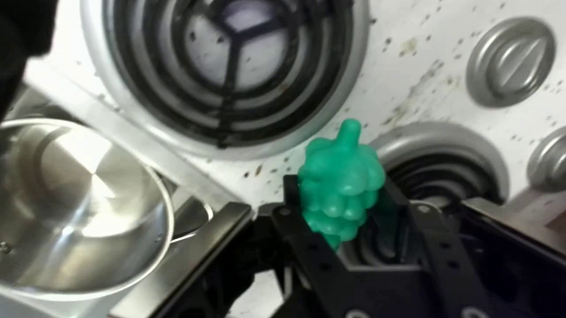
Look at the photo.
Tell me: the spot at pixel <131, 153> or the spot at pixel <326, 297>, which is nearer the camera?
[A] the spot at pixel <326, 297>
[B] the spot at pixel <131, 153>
A
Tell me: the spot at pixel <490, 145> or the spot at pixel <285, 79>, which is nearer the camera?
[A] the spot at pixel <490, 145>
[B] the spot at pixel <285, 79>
B
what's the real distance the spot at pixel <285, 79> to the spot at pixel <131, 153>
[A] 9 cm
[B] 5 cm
A
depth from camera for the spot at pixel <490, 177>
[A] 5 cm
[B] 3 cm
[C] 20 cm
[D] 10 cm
C
